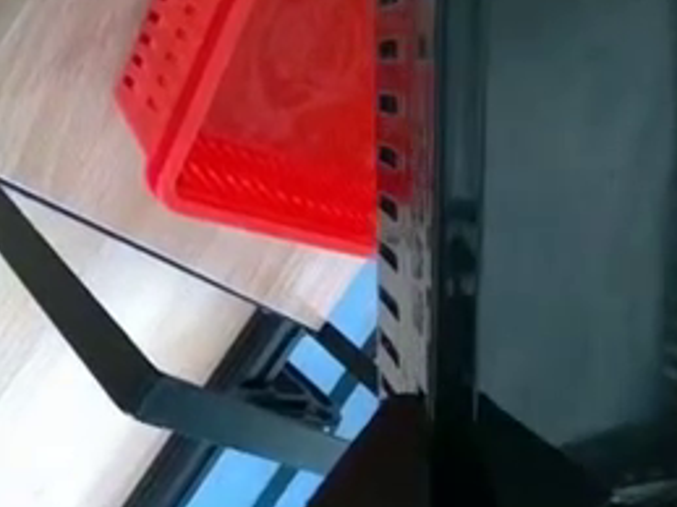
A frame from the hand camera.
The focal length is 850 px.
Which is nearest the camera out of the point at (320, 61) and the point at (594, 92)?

point at (594, 92)

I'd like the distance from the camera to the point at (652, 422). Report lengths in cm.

17.2

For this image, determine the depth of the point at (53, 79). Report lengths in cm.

26.3

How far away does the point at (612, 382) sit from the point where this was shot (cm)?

16.6

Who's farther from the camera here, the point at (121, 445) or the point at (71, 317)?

point at (121, 445)

